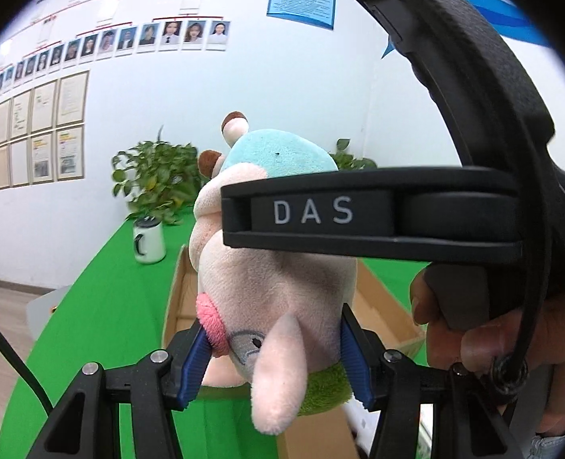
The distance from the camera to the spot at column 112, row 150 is 110 centimetres.
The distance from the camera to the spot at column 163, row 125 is 113 centimetres.
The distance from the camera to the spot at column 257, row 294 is 9 centimetres.
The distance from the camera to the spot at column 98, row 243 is 123 centimetres.
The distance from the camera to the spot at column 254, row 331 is 9 centimetres.
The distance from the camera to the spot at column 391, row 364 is 6 centimetres.
